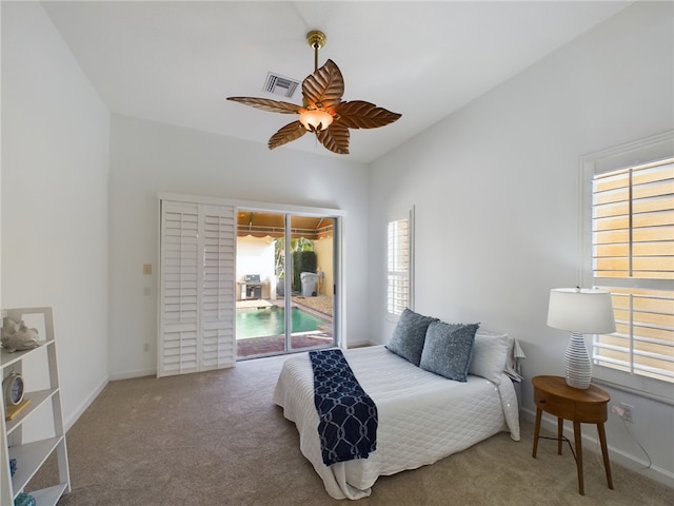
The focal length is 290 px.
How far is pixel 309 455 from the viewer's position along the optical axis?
197 cm

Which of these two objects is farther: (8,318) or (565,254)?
(565,254)

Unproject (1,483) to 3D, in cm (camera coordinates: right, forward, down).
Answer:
(-141, 121, 97)

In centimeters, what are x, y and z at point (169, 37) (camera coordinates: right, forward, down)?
(-131, 225, -169)

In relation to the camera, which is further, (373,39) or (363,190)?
(363,190)

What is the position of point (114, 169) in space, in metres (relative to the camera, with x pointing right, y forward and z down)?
(-2.66, 3.42, -1.00)

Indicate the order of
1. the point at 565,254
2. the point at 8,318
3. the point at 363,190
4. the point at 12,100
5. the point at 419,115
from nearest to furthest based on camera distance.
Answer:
1. the point at 8,318
2. the point at 12,100
3. the point at 565,254
4. the point at 419,115
5. the point at 363,190

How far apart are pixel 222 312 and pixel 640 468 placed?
160 inches

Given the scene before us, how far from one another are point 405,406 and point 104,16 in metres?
3.49

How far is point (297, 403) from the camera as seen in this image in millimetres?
2266

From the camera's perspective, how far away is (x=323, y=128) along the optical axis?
196 centimetres

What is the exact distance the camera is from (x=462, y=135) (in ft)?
10.6

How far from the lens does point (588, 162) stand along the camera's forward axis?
7.13ft

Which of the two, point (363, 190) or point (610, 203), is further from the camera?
point (363, 190)

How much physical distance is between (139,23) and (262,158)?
2157 millimetres

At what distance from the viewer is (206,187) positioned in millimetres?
3887

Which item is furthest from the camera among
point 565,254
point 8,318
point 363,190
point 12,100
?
point 363,190

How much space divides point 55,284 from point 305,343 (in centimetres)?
320

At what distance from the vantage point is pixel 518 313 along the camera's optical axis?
2615 mm

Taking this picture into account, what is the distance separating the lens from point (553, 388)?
1934 millimetres

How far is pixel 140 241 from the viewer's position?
353 centimetres

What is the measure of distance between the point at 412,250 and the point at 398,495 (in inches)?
108

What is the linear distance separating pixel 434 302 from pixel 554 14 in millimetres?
2777
